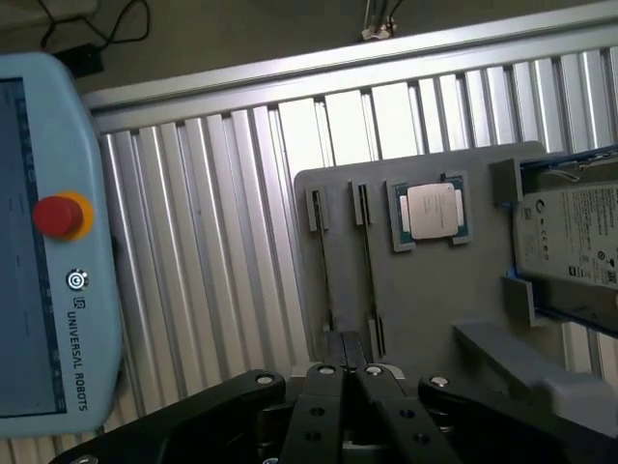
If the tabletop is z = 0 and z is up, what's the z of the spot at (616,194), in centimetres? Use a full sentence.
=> Measured up from the tabletop, the spot at (616,194) is at 12.0 cm.
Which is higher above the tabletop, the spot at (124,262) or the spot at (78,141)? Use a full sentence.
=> The one that's higher is the spot at (78,141).
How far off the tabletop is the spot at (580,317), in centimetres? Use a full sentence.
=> Relative to the tabletop, the height of the spot at (580,317) is 8.2 cm.
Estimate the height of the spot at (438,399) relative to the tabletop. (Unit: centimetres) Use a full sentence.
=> Measured up from the tabletop, the spot at (438,399) is at 22.7 cm.
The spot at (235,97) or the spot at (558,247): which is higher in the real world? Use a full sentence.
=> Of the spot at (235,97) and the spot at (558,247), the spot at (558,247) is higher.
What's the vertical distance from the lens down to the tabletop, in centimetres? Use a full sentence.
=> The camera is 32.6 cm above the tabletop.
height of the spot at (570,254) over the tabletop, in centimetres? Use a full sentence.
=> Measured up from the tabletop, the spot at (570,254) is at 8.1 cm.
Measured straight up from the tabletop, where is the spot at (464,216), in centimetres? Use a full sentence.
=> Measured up from the tabletop, the spot at (464,216) is at 2.0 cm.
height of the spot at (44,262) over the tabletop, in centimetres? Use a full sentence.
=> Measured up from the tabletop, the spot at (44,262) is at 4.2 cm.
